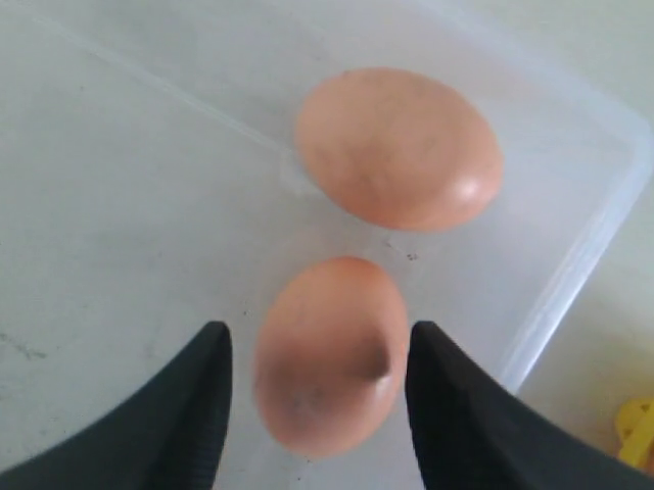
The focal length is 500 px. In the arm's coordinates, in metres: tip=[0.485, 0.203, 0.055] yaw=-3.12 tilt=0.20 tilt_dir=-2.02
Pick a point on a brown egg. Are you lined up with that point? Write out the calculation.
Brown egg: at (393, 145)
Where the gripper would land: (321, 351)
Gap right in the picture ≈ 0.016 m
Gap up in the picture ≈ 0.051 m
Picture right, in the arm's axes = (cos(yaw), sin(yaw)) = (cos(-3.12), sin(-3.12)) = (-1.000, -0.022)
Picture up, in the arm's axes = (-sin(yaw), cos(yaw)) = (0.022, -1.000)
Move = gap right × picture right + gap up × picture up = 0.016 × (-1.000, -0.022) + 0.051 × (0.022, -1.000) = (-0.015, -0.051) m
Target = tip + move = (0.485, 0.203) + (-0.015, -0.051) = (0.470, 0.152) m
Length of the move = √((-0.015)² + (-0.051)²) = 0.053 m
Lined up (within 0.02 m)? 0.053 ≥ 0.02, so no
